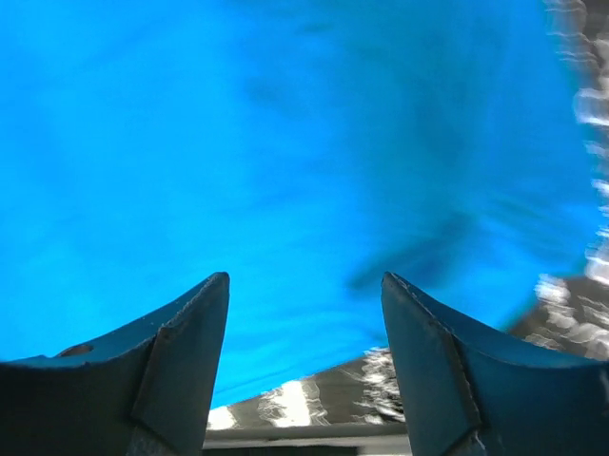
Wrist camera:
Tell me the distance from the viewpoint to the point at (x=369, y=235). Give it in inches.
10.0 inches

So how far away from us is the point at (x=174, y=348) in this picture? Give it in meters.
0.090 meters

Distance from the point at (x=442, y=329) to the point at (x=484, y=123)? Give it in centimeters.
17.0 centimeters

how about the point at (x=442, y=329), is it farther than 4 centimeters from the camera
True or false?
true

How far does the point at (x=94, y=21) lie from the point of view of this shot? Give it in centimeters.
22.6 centimeters

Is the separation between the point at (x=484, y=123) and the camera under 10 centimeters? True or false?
false

